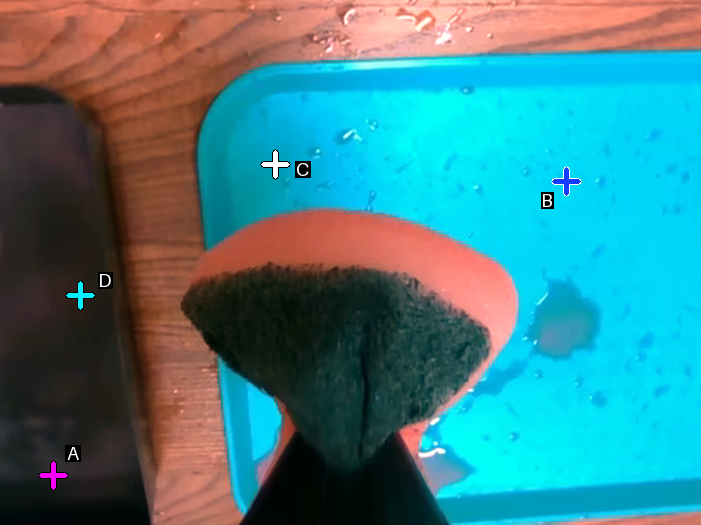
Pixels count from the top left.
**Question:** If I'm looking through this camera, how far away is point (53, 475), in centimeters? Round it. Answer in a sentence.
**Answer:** I'd estimate 35 centimeters.

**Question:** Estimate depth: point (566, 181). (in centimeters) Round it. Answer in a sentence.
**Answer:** I'd estimate 32 centimeters.

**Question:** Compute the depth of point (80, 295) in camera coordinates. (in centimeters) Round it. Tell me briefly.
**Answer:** Maybe 31 centimeters.

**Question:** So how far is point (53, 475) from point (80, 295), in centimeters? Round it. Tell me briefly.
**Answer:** Around 13 centimeters.

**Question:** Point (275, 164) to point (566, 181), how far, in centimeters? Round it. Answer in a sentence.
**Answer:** The distance is about 17 centimeters.

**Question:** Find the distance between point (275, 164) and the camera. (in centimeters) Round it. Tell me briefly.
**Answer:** 30 centimeters from the camera.

